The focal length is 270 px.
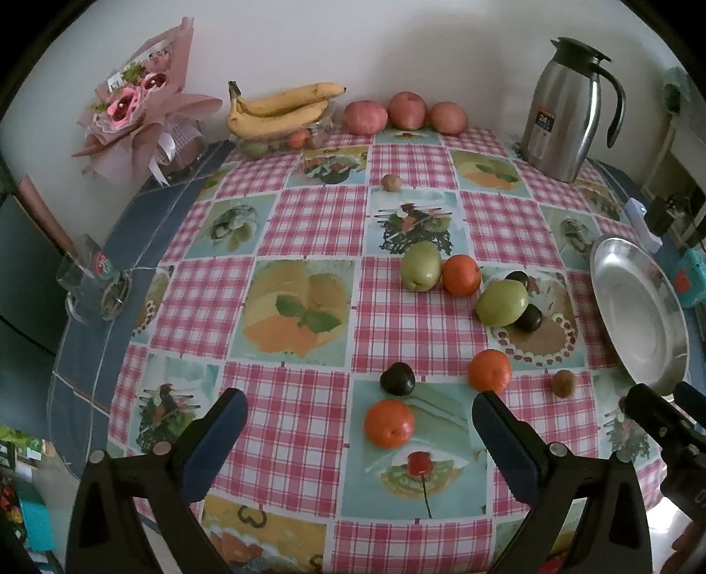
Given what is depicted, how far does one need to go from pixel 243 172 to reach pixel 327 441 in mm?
435

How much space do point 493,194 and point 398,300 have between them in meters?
0.227

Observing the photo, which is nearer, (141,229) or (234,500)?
(234,500)

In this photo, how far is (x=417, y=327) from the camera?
0.800 feet

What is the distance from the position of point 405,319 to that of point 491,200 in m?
0.224

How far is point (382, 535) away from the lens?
15.4 cm

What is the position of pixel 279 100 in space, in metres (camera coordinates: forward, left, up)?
(0.362, 0.140, 0.377)

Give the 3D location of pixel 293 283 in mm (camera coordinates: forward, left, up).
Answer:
(278, 67, 28)

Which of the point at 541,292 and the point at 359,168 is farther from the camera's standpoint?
the point at 359,168

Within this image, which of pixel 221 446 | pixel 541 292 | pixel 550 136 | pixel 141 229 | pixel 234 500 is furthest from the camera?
pixel 141 229

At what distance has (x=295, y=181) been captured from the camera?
363mm

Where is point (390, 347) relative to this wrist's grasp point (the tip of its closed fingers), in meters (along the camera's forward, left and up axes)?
(0.106, -0.029, 0.002)

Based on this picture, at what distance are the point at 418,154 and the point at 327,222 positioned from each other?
20.2cm

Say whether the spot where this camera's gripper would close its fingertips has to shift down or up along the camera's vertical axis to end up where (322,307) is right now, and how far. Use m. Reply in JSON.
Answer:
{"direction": "up", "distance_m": 0.038}

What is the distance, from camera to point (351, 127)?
407mm

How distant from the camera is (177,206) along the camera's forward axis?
385 mm

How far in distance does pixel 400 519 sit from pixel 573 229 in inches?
16.29

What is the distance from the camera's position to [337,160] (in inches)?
14.91

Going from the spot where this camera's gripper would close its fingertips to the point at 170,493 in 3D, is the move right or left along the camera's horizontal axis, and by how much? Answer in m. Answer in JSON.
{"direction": "left", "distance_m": 0.047}

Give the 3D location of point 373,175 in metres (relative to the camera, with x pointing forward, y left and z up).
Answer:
(0.355, -0.022, 0.193)

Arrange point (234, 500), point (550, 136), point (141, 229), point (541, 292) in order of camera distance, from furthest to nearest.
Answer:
point (141, 229) → point (550, 136) → point (541, 292) → point (234, 500)

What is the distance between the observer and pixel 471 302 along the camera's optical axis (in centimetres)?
25.1

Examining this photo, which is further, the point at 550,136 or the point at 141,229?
the point at 141,229

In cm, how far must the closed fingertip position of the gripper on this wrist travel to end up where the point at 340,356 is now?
10.8

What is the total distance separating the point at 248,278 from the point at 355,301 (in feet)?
0.413

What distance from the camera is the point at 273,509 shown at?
16.9 centimetres

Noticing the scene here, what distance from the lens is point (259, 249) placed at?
0.306 meters
